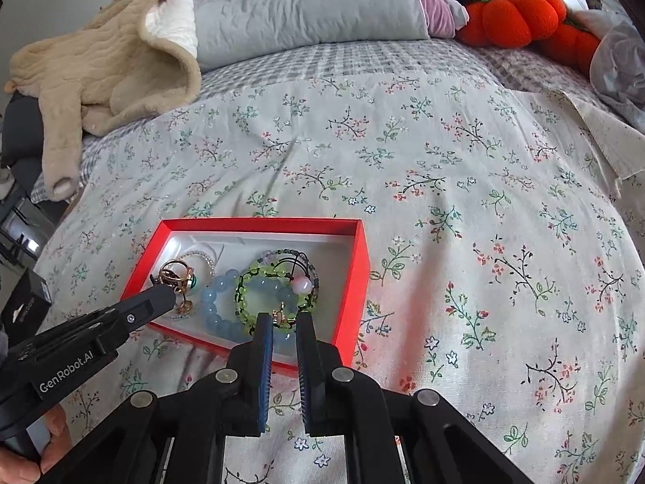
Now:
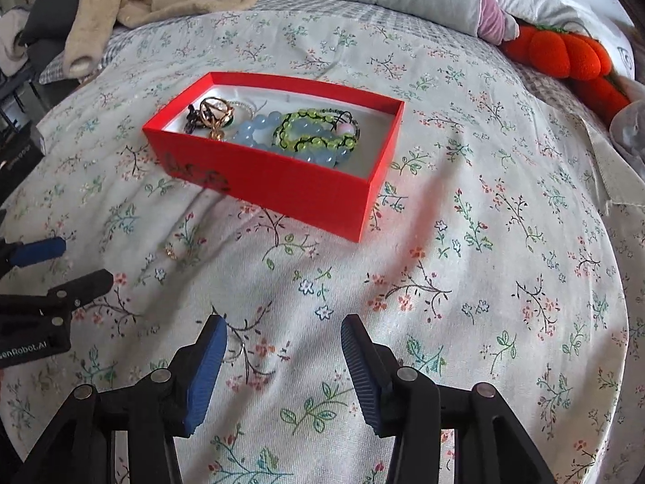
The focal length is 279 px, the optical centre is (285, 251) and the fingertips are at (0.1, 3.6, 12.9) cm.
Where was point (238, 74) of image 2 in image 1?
[190, 219]
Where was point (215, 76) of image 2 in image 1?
[170, 224]
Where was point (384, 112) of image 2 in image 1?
[342, 235]
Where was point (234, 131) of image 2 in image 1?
[199, 297]
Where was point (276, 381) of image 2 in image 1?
out of view
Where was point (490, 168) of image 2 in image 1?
[484, 225]
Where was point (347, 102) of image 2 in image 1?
[302, 232]
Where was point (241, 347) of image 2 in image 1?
out of view
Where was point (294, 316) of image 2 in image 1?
[295, 469]
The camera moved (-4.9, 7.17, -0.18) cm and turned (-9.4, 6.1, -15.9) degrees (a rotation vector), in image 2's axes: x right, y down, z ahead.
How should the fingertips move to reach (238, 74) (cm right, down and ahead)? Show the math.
Match in image 1: (190, 219)
Lens distortion: noticeable, but triangulation still works here
Corrected for the turn = (190, 219) rotated by (9.4, -6.1, 15.9) degrees = (171, 138)
Disparity in x = 171 - 238 = -67 px
Pixels from centre = 171 - 285 = -114 px
Depth = (focal length · move right - pixels from centre · move ahead) / disparity = (279 · (-4.9) - (-114) · (-0.18)) / (-67) = (-1367.1 - 20.52) / (-67) = -1387.62 / (-67) = 20.7 cm
Right of the camera ≈ -4.2 cm
Down from the camera ≈ -15.6 cm
From the fingertips = (right, down, depth) - fingertips = (-4.2, -15.6, 20.7) - (0.1, 3.6, 12.9) = (-4.3, -19.2, 7.8) cm
If I closed now, would that point be between the fingertips? no
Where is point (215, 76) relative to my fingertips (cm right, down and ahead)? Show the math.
Match in image 1: (170, 224)
Lens distortion: too large to triangulate
Estimated depth ≈ 22.2 cm
Right of the camera ≈ -6.7 cm
Down from the camera ≈ -16.7 cm
From the fingertips = (right, down, depth) - fingertips = (-6.7, -16.7, 22.2) - (0.1, 3.6, 12.9) = (-6.8, -20.3, 9.3) cm
If I closed now, would that point be between the fingertips? no
